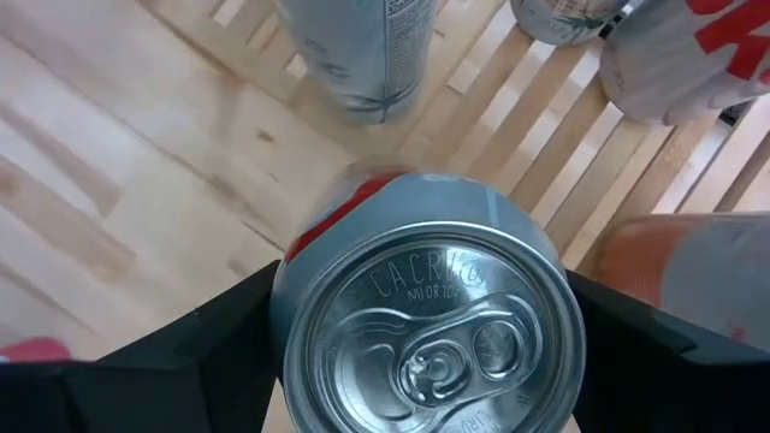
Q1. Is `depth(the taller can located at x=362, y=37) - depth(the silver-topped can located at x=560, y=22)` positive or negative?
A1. Negative

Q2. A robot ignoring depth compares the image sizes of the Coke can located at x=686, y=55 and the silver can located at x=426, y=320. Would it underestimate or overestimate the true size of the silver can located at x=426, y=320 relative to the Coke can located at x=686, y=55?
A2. Overestimate

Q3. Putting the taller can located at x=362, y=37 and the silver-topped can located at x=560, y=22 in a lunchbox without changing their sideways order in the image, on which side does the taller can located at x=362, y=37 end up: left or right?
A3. Left

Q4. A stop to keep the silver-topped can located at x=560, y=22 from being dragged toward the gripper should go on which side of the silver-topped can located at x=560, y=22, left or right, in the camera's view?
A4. Left

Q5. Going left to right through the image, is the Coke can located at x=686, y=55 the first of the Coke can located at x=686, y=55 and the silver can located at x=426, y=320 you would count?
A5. No

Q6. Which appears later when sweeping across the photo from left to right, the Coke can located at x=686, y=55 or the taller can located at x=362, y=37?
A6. The Coke can

